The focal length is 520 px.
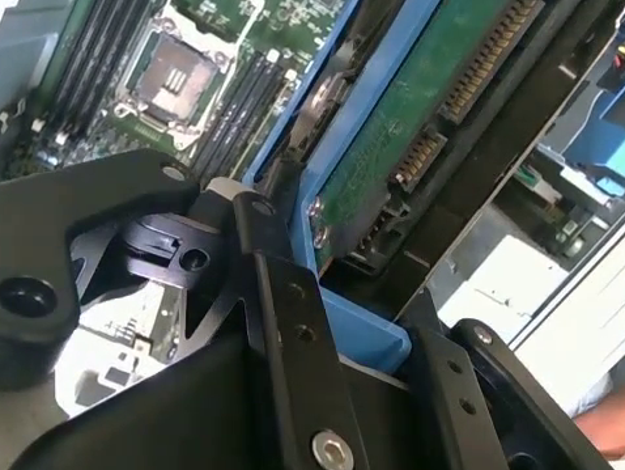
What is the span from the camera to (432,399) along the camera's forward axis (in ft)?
0.296

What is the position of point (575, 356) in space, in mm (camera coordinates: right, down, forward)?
(333, 154, 660)

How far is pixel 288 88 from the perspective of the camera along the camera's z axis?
44.7 centimetres

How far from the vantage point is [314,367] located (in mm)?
77

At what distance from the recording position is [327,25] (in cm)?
42.7

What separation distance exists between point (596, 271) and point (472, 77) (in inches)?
12.92

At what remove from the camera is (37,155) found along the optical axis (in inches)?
17.67

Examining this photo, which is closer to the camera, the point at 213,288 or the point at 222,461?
the point at 222,461

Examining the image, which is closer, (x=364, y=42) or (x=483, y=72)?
(x=483, y=72)

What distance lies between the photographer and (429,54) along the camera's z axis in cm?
12.2

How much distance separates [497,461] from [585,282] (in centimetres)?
34.8

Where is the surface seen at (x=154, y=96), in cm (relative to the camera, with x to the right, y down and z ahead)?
(-13.5, -11.9, 43.8)

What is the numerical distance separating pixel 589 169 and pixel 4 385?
1.265 feet

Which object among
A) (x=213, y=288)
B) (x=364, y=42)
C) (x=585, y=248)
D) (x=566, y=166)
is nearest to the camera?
(x=213, y=288)

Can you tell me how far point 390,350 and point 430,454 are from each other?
1.11 inches

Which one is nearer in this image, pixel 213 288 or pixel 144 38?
pixel 213 288

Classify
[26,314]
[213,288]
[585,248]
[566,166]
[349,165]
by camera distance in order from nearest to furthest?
[26,314], [213,288], [349,165], [566,166], [585,248]

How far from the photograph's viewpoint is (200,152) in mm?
462

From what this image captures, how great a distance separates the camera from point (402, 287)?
11.9cm

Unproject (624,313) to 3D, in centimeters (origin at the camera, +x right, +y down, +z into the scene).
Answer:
(38.7, 9.7, 64.8)

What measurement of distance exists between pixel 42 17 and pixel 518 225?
397mm

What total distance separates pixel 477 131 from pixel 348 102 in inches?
1.90

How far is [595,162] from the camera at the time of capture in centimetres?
36.1
